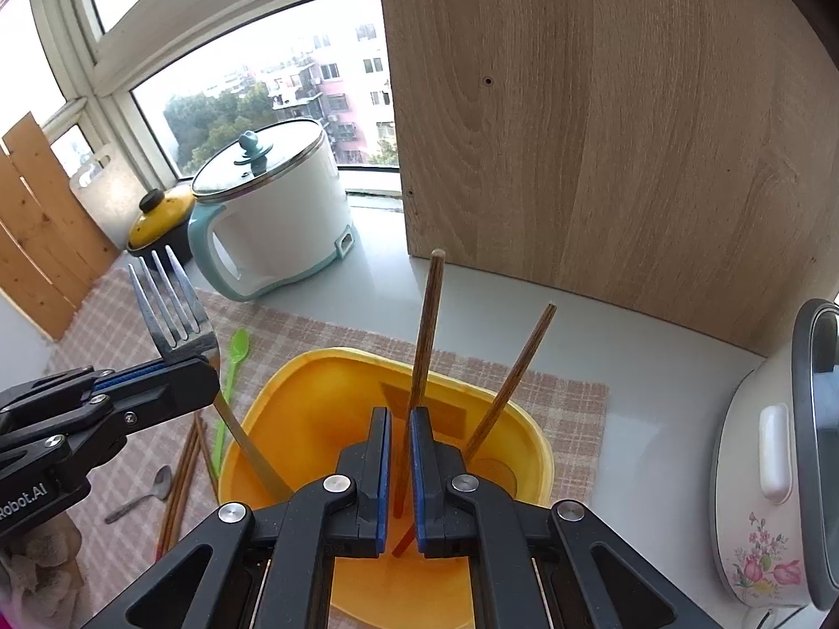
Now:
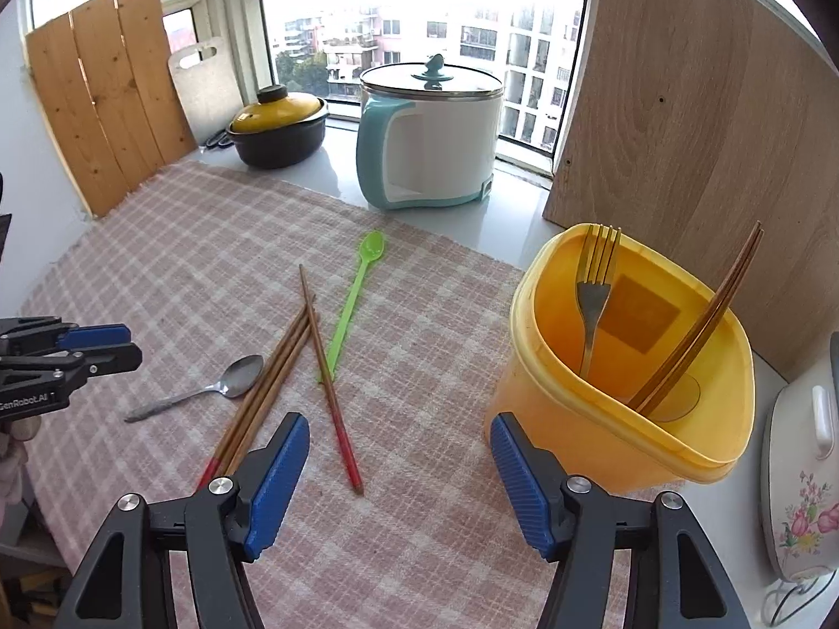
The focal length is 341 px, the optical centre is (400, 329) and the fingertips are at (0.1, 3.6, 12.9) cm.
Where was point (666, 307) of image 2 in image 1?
[450, 405]
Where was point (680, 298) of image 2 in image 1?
[459, 398]
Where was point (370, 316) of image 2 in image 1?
[240, 418]
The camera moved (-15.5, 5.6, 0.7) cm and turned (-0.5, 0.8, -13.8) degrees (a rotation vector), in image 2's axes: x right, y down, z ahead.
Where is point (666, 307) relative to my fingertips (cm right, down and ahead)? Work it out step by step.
In image 1: (450, 405)
Lens distortion: too large to triangulate
Depth ≈ 16.6 cm
Right of the camera ≈ 16.7 cm
Down from the camera ≈ -1.4 cm
Offset = (right, down, depth) − fingertips = (16.7, -1.4, 16.6) − (0.1, 3.6, 12.9) = (16.6, -5.0, 3.7) cm
Is that point where the fingertips would close? no
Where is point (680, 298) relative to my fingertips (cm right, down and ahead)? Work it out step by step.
In image 1: (459, 398)
Lens distortion: too large to triangulate
Depth ≈ 15.5 cm
Right of the camera ≈ 17.1 cm
Down from the camera ≈ -1.9 cm
Offset = (right, down, depth) − fingertips = (17.1, -1.9, 15.5) − (0.1, 3.6, 12.9) = (17.0, -5.5, 2.6) cm
Is that point where the fingertips would close? no
